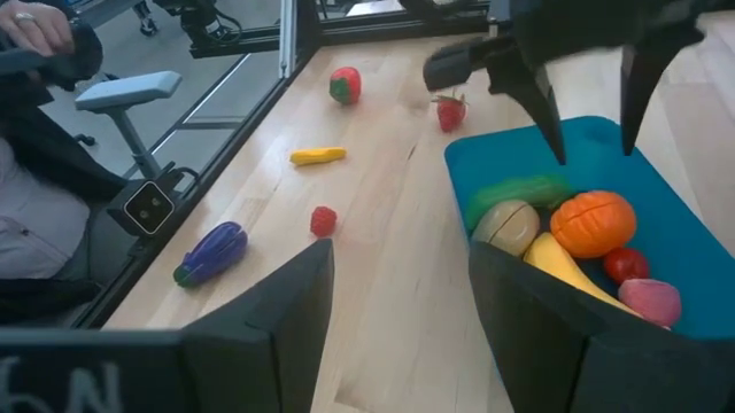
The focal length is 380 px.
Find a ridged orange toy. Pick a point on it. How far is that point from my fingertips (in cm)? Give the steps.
Where the fingertips would meet: at (402, 269), depth ≈ 10.9 cm
Ridged orange toy: at (593, 221), depth ≈ 25.0 cm
Ahead = object depth - fingertip depth = 25.0 - 10.9 = 14.1 cm
Right of the fingertips ≈ 14.2 cm
Down from the fingertips ≈ -0.7 cm
Total distance = √(ahead² + right² + down²) = √(14.1² + 14.2² + (-0.7)²) = 20.0 cm
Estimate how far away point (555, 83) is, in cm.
45.1
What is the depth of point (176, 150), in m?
2.443
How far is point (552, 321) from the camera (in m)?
0.068
